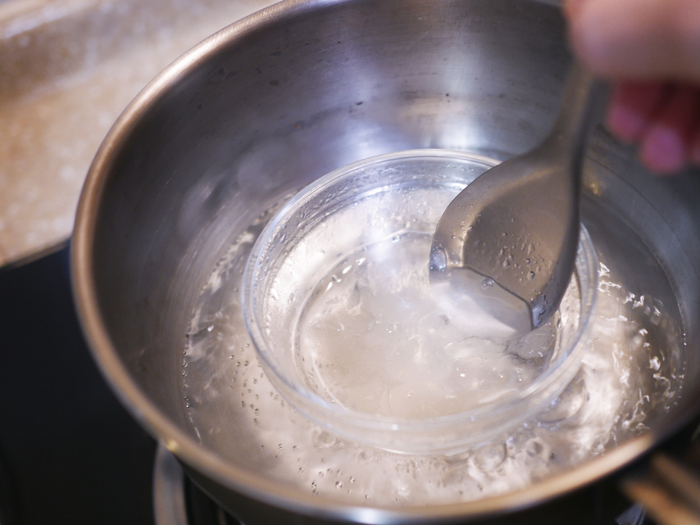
depth excess of the glass bowl inside pot located at (x=395, y=318) over the glass bowl rim located at (x=389, y=420) = 4.9 cm
the point at (x=148, y=495) camera distance = 28.0 cm
d(the glass bowl inside pot located at (x=395, y=318), the glass bowl rim located at (x=389, y=420)) = 5.5 cm
the point at (x=515, y=140) / the point at (x=420, y=281) distance = 5.7 cm
